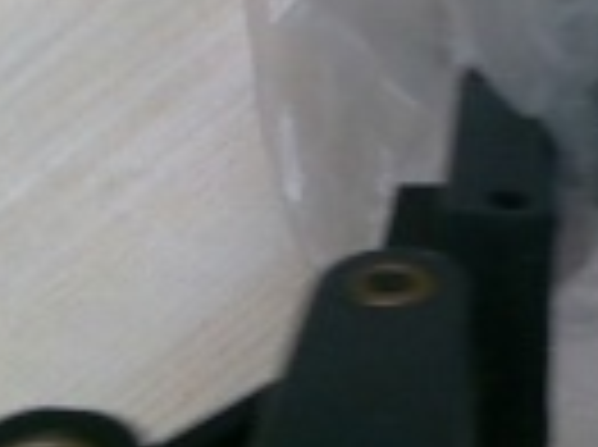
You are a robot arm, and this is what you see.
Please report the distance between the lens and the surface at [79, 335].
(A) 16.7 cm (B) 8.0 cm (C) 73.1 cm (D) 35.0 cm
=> A
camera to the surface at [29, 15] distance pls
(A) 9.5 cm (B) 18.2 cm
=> B
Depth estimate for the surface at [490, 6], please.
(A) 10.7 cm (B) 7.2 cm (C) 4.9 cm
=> A
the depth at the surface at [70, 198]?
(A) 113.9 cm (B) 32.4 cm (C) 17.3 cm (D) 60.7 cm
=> C
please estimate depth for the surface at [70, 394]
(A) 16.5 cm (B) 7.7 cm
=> A
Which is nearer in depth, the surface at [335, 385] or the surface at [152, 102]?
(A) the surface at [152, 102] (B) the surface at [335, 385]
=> B
